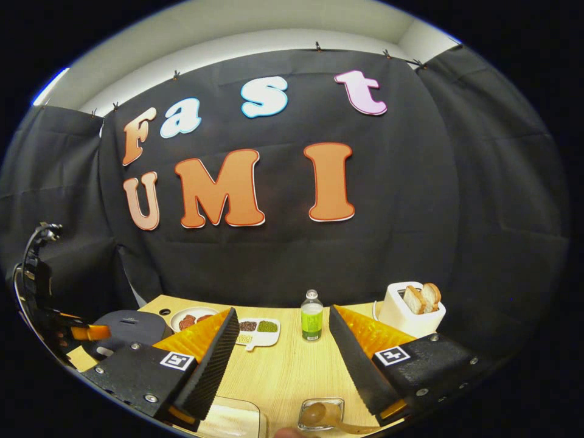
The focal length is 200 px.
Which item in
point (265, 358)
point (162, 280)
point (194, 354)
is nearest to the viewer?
point (194, 354)

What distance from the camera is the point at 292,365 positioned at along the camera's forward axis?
0.388 m

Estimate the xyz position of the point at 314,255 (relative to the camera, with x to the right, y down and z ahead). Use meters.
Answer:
(0.086, 0.159, 0.730)

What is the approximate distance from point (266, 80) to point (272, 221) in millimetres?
725

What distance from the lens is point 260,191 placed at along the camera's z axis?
720 mm

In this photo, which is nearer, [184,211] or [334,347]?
[334,347]

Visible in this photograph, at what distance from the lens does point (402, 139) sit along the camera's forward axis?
2.142ft

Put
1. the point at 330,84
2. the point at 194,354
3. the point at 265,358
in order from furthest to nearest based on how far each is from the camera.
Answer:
the point at 330,84 → the point at 265,358 → the point at 194,354

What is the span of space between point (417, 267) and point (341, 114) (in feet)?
2.567

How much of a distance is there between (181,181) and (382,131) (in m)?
0.880

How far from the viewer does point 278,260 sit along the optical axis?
0.745m

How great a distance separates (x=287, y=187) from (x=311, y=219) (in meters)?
0.158

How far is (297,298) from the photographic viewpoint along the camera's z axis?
29.76 inches

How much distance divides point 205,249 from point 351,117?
877mm

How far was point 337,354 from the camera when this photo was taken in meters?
0.414

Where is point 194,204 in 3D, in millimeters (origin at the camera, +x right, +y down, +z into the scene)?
(-405, -73, 742)

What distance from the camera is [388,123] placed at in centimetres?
65.3

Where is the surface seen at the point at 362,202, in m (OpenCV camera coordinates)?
(0.264, -0.071, 0.694)

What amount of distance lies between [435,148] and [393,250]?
54.8cm

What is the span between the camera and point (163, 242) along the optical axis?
79.3 centimetres

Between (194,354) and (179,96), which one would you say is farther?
(179,96)

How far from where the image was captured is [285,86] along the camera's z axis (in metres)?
0.664

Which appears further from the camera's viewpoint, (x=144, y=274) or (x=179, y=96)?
(x=144, y=274)
